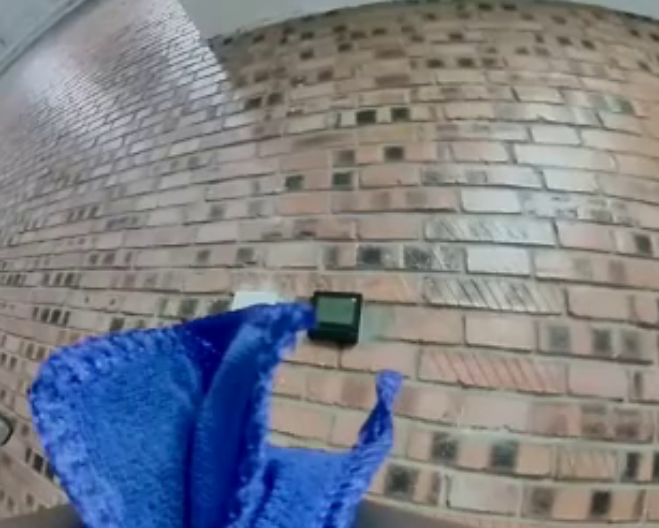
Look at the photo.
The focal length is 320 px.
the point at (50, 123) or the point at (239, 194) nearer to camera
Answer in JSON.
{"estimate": "point at (239, 194)"}

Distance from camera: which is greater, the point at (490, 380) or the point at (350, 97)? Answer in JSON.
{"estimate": "point at (350, 97)"}

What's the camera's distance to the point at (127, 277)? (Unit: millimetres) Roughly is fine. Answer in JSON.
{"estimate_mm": 707}

